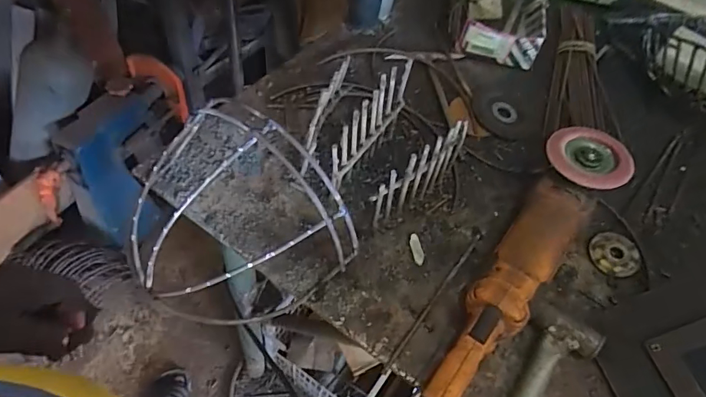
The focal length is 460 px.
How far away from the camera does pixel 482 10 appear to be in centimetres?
78.2

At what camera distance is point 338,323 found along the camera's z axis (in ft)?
1.504

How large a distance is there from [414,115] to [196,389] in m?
0.984

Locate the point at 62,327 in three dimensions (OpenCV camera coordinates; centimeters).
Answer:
(-26.4, 11.7, 41.4)

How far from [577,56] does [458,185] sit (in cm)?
33.4

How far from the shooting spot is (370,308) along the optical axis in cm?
47.4

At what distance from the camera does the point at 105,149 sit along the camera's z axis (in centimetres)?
123.6

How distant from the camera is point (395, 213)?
21.39 inches

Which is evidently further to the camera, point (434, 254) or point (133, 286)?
point (133, 286)

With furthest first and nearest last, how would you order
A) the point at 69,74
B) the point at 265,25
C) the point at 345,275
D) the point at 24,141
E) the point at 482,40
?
the point at 265,25, the point at 24,141, the point at 69,74, the point at 482,40, the point at 345,275

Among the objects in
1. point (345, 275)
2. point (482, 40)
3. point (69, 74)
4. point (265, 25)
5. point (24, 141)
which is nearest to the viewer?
point (345, 275)

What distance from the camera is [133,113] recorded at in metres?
1.224

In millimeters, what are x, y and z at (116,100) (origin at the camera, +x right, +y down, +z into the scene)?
(-615, -256, 1189)

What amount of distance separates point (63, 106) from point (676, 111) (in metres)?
1.317

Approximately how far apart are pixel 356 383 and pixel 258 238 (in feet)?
2.386

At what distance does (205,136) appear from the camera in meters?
0.565

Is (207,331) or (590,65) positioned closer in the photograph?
(590,65)

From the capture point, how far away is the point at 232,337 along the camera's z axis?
1309 mm

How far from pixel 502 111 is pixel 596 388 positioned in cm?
37.8

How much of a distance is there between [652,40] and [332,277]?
2.001ft

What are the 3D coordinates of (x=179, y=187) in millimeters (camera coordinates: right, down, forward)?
(-198, -12, 520)

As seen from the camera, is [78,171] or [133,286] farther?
[133,286]

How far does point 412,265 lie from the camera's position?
0.510 metres
